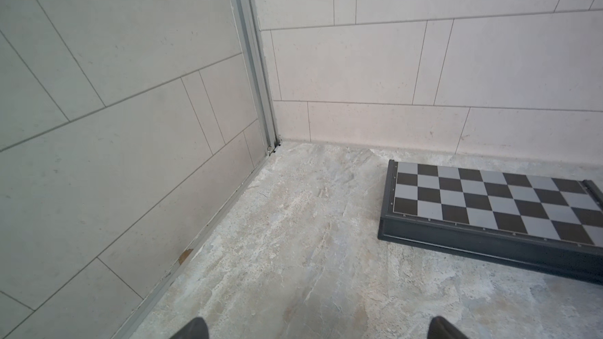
Operator: Left/right offset of the checkerboard at (x=497, y=202) with respect to the end effector, in cm? Reply in plain English.
Robot: Relative to the jaws, the side-to-side position of the checkerboard at (x=497, y=202) is 21.3 centimeters to the right.
Operator: Depth of the checkerboard at (x=497, y=202) from the viewer, in cm? Reply in plain English.
Robot: The camera sees the checkerboard at (x=497, y=202) at a depth of 27.6 centimeters.
